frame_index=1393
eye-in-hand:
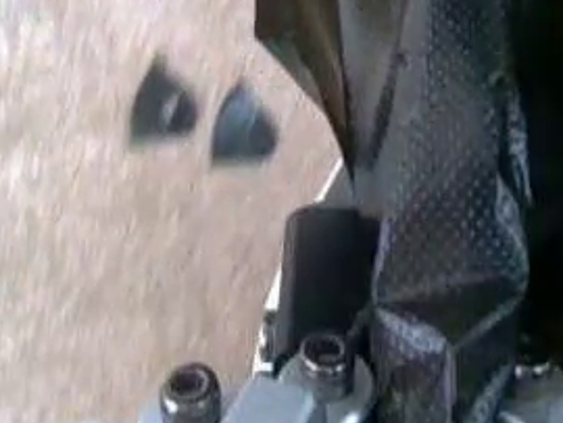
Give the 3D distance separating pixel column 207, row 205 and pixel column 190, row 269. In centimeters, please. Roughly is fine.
Somewhere around 4 cm.
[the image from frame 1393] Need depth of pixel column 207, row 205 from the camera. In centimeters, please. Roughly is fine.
Estimated at 45 cm.
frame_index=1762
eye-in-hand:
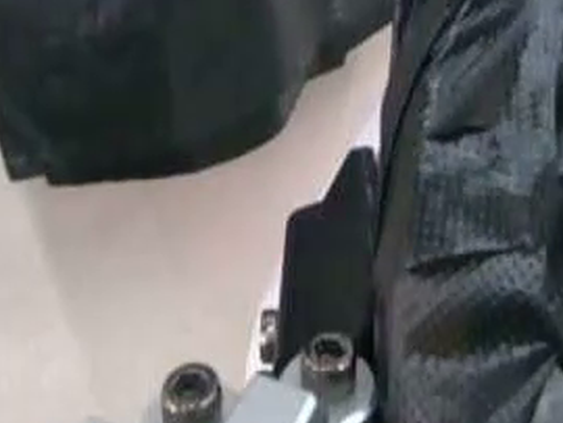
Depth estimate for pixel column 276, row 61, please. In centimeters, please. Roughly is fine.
35 cm, roughly.
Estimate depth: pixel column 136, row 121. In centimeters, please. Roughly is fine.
I'd say 33 cm.
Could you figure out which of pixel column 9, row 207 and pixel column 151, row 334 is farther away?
Pixel column 151, row 334 lies farther out.
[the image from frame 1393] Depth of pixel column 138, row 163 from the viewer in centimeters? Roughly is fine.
About 45 cm from the camera.
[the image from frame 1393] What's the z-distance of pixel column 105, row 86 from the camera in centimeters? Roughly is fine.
47 cm from the camera.
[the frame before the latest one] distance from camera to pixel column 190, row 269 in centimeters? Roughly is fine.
Somewhere near 43 cm.
